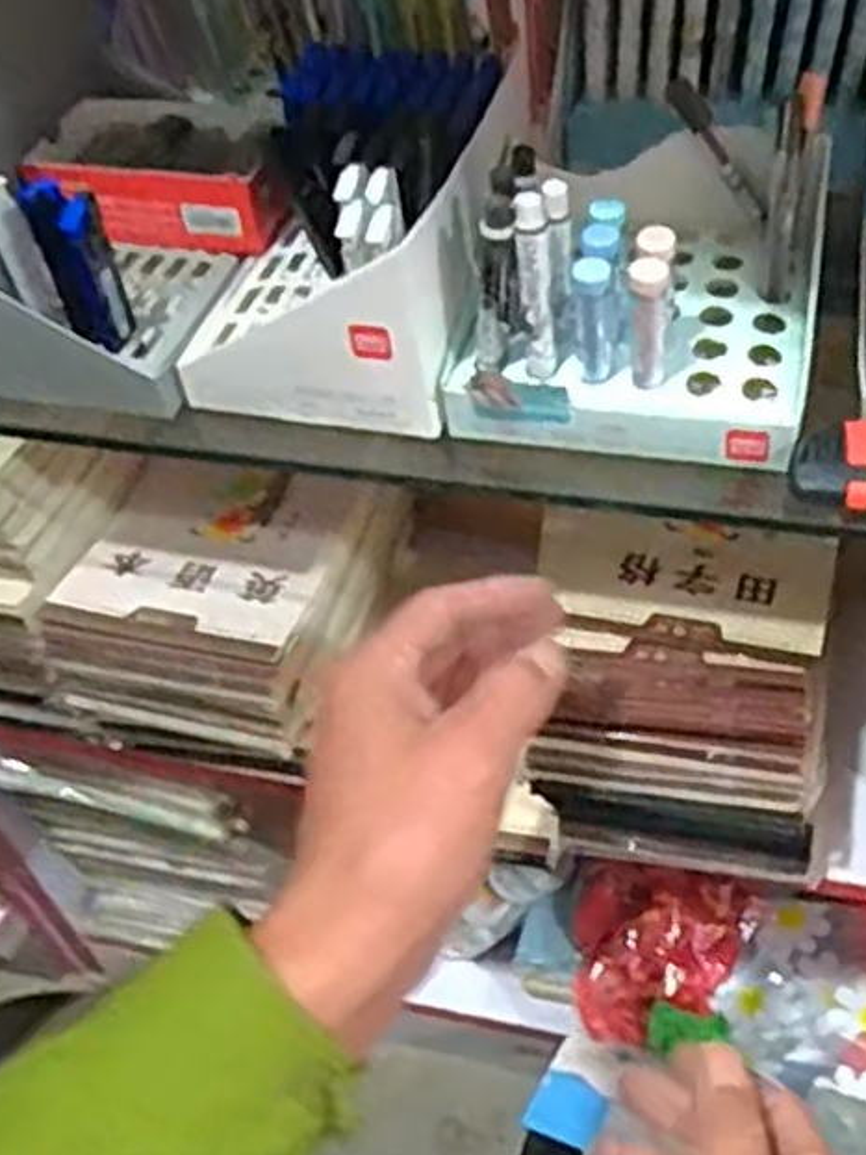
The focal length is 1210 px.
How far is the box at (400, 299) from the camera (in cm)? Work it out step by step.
Edges: (513, 60), (392, 434)
Physical size ≈ 16.9 cm
Size in the image = √((513 - 392)² + (434 - 60)²) = 393 px
Depth = focal length · physical size / size in the image = 1210 · 16.9 / 393 = 52.0 cm
